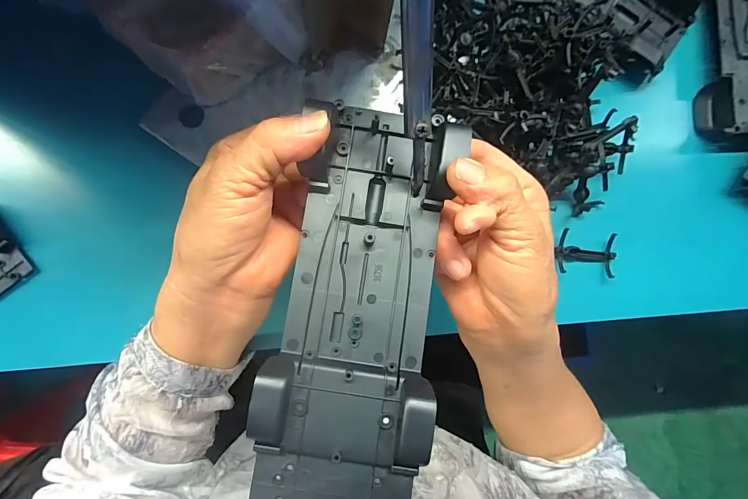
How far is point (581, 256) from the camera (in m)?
0.297
